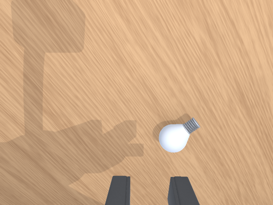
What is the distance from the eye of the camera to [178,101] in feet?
0.61

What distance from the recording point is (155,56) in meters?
0.17

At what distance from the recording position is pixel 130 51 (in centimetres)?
16.5

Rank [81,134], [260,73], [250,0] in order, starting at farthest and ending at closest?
[81,134] > [260,73] > [250,0]

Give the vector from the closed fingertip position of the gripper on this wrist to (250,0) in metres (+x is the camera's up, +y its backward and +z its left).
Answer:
(0.131, -0.035, -0.082)

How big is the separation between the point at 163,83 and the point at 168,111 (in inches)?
1.16

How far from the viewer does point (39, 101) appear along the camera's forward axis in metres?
0.18

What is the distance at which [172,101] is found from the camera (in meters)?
0.18

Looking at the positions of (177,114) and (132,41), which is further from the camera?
(177,114)

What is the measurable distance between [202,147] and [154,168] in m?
0.06

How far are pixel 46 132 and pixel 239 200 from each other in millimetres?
251

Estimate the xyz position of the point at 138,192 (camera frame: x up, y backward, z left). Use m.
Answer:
(-0.113, -0.238, -0.002)

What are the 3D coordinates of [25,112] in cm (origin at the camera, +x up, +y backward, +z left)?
(-1.0, -18.8, 11.0)

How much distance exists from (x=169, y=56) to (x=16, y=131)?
0.17 metres

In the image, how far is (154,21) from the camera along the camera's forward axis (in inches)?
6.10

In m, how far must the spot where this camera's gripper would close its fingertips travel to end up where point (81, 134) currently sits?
0.11

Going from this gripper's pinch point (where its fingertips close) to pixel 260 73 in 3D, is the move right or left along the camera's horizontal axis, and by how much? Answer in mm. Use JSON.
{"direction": "right", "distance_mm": 106}

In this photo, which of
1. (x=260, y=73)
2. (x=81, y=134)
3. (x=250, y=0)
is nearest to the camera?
(x=250, y=0)

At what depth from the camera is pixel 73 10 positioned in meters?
0.15

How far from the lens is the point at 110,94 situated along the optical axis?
18.2 cm

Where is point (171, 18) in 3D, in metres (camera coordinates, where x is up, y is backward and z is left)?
(0.068, -0.154, -0.029)

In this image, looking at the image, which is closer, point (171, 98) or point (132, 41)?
point (132, 41)

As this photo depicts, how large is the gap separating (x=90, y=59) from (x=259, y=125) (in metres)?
0.18

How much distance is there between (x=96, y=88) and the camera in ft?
0.59

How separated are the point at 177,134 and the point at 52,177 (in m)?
0.16
